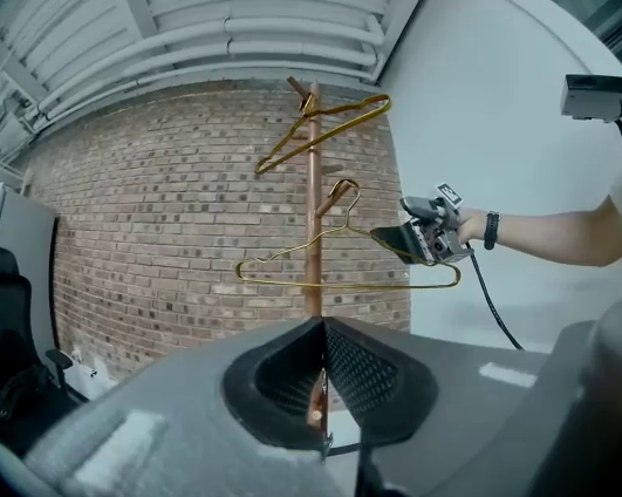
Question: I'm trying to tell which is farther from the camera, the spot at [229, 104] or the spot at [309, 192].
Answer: spot at [229, 104]

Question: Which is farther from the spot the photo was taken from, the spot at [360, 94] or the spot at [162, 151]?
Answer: spot at [360, 94]

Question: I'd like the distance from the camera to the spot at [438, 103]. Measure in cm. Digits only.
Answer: 56.9

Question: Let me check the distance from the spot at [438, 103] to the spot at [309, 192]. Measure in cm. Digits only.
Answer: 87.1

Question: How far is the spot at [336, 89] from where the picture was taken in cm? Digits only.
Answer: 99.4

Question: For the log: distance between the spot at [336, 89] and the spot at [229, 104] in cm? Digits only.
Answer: 77.4

